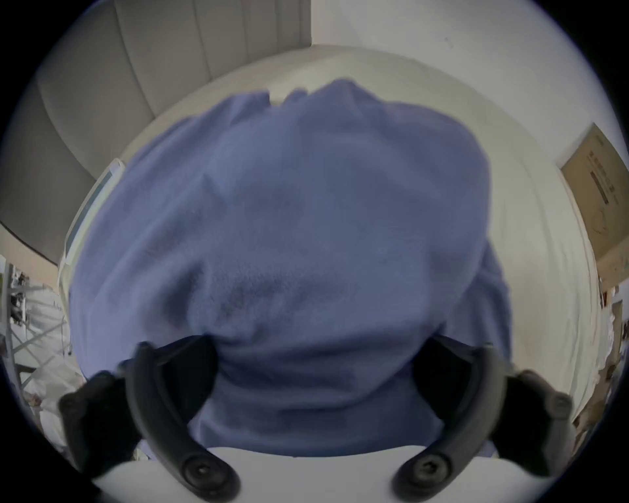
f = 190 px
Is pixel (228, 358) at a shallower depth than pixel (271, 191)?
A. Yes
B. No
-> A
Where along the depth axis is pixel (341, 226), counting from the camera?
A. 3.4 inches
B. 5.3 inches
C. 12.5 inches
D. 8.1 inches
-> A
How far from the camera would you say pixel (300, 183) is?
A. 2.0 inches
B. 3.8 inches
-> B
Judge whether pixel (257, 227) lies more than 1.7 inches away from the camera.
A. Yes
B. No
-> A
